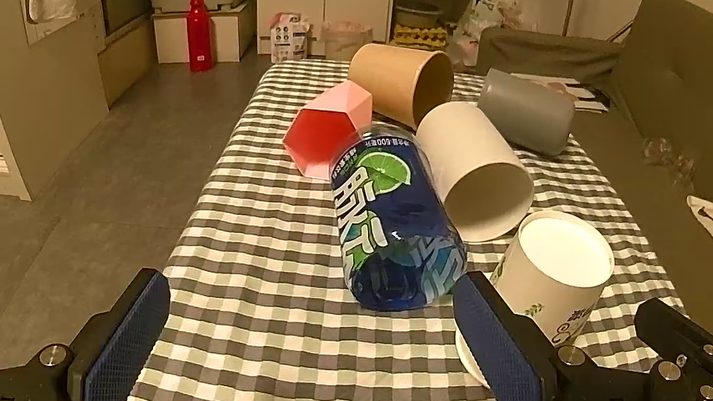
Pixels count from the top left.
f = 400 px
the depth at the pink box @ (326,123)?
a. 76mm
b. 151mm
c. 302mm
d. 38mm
c
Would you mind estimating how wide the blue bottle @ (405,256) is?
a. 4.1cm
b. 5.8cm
b
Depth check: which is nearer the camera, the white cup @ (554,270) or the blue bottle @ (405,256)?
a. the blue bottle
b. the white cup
b
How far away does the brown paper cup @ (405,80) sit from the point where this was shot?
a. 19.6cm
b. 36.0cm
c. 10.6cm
b
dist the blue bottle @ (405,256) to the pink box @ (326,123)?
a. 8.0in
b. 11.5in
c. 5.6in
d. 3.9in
c
